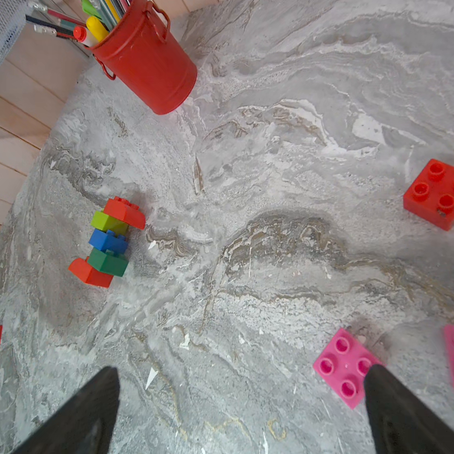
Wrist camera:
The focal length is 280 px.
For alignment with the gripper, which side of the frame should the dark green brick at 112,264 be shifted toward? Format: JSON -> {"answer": "right"}
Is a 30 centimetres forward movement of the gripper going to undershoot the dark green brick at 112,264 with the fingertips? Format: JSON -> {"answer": false}
